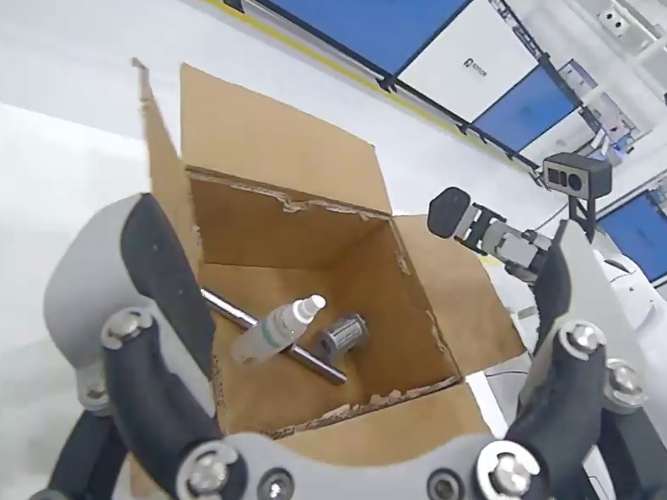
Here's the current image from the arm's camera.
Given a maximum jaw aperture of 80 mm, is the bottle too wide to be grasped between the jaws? No
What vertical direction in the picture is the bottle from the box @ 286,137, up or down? down
